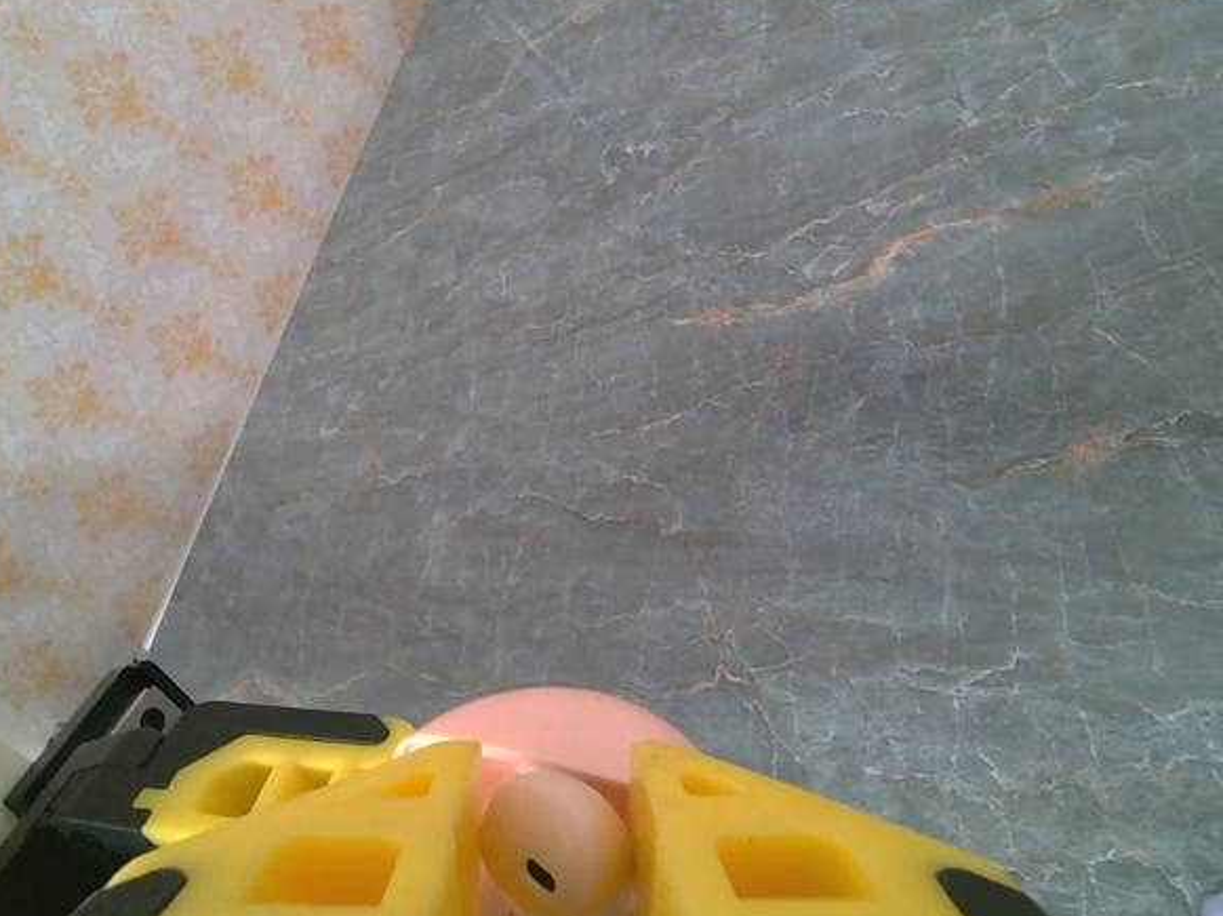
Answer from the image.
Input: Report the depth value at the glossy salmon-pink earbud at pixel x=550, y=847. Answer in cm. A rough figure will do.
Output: That's 8 centimeters.
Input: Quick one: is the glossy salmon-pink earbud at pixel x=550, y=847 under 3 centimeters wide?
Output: Yes
